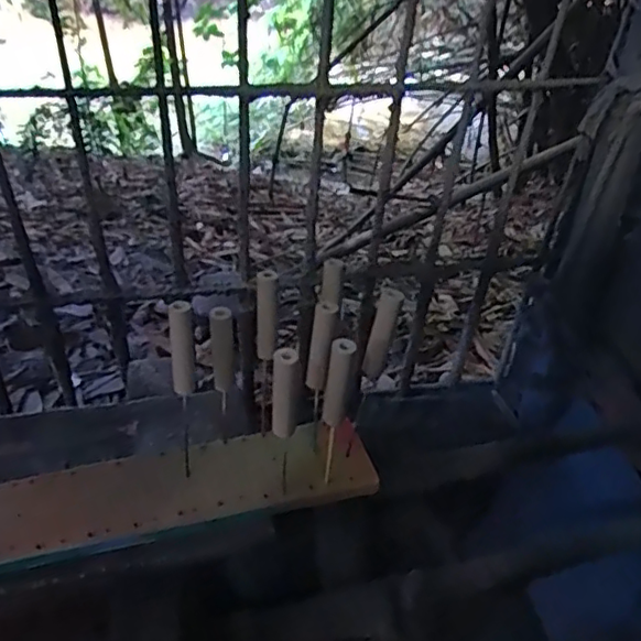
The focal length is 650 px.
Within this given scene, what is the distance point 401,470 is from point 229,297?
0.499m

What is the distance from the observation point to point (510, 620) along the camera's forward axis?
0.643 metres

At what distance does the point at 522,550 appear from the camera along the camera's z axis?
0.664m

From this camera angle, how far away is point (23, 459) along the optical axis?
0.648 metres

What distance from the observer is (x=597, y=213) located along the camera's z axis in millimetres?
1031

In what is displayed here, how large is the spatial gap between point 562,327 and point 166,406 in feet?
2.434

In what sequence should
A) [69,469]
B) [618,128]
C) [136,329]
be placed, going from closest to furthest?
[69,469], [618,128], [136,329]

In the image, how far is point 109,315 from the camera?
8.008 ft

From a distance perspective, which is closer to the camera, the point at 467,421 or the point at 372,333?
the point at 372,333

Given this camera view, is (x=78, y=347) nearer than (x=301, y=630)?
No

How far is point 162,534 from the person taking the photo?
1.860 ft

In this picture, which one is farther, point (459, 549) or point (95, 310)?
point (95, 310)

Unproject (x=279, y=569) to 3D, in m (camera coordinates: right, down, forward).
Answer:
(-0.043, 0.261, 0.686)

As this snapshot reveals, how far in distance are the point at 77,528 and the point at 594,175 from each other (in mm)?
866

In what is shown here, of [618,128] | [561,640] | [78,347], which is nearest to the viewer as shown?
[618,128]

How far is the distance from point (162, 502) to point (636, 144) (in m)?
0.810

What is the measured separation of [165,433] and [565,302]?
2.465 feet

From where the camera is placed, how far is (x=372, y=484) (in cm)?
62.0

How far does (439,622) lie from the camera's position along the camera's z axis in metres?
0.631

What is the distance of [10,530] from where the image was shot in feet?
1.796

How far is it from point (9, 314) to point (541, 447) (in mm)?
2057

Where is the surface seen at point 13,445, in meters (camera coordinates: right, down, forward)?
(-0.315, 0.128, 0.672)

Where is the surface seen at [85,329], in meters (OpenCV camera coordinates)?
(-0.883, 0.035, 2.460)
